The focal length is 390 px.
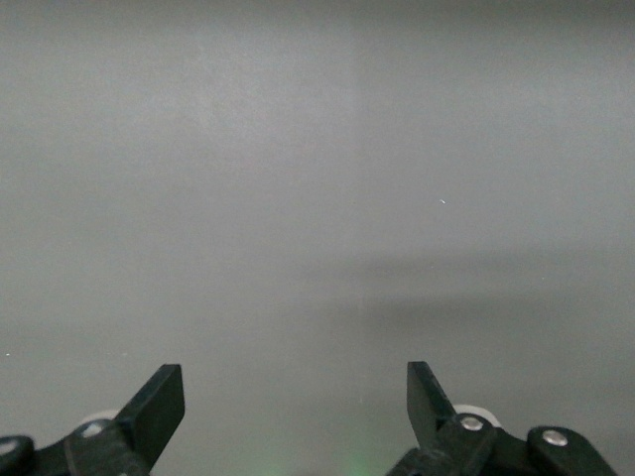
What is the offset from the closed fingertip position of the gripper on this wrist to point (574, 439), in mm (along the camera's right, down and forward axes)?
(74, -13, -69)

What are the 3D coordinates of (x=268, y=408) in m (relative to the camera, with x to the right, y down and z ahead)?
(-0.085, 0.270, 0.625)

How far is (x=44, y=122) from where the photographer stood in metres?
0.54

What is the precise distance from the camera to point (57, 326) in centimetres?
59.6

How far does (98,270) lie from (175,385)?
1.696ft

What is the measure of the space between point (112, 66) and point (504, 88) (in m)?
0.54

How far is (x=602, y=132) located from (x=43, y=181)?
0.80 metres

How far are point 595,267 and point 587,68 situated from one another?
286 mm

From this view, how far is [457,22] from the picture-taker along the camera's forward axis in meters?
0.51

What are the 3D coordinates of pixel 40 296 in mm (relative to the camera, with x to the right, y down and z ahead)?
(-431, 83, 586)

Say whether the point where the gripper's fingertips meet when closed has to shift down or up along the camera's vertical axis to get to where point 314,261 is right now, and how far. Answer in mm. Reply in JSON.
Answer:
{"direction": "up", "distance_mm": 34}

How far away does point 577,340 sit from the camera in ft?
1.98

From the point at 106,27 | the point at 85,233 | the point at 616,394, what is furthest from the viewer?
the point at 616,394

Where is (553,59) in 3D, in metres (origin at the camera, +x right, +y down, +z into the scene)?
(0.318, -0.249, 0.521)

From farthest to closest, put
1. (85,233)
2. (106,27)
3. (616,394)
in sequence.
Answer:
1. (616,394)
2. (85,233)
3. (106,27)

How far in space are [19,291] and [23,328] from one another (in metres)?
0.06

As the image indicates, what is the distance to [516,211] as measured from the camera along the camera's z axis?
1.843 ft

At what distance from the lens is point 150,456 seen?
12.0cm

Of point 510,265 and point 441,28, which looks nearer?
point 441,28

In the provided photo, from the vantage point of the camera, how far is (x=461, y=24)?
512mm

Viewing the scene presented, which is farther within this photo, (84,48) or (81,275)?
(81,275)

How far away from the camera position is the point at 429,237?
56.9 centimetres

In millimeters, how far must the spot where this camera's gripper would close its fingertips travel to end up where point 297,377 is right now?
476

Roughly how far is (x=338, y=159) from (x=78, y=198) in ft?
1.25

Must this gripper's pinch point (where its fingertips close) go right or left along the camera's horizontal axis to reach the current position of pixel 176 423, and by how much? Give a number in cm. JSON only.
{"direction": "left", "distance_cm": 4.3}

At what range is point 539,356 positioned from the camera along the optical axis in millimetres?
607

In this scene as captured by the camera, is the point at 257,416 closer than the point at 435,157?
No
